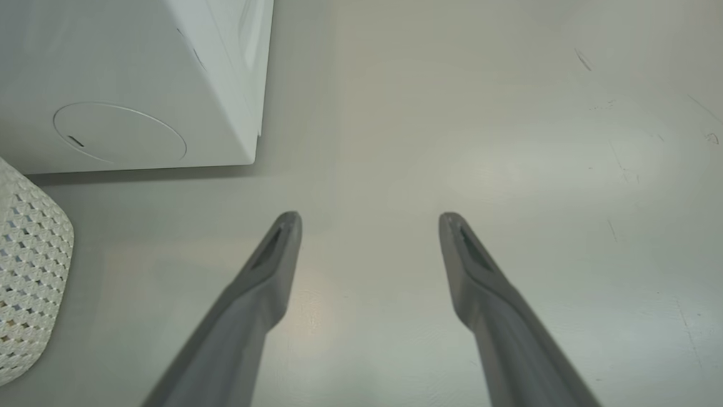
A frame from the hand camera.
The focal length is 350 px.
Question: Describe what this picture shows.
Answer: A gripper is held over a pale, scuffed floor, with part of a white appliance and a white woven-look basket on the left.

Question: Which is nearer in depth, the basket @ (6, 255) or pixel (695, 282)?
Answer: the basket @ (6, 255)

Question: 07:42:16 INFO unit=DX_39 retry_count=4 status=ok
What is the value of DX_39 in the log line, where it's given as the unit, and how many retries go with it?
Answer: Unit DX_39, 4 retries

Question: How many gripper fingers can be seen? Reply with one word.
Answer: Two

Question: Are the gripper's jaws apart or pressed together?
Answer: Apart

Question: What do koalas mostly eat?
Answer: Koalas mostly eat eucalyptus leaves.

